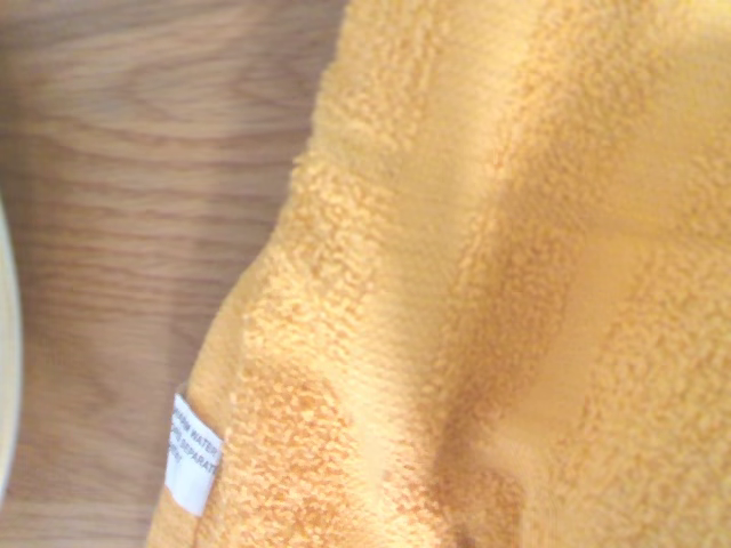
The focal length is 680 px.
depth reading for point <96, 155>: 7.2 inches.
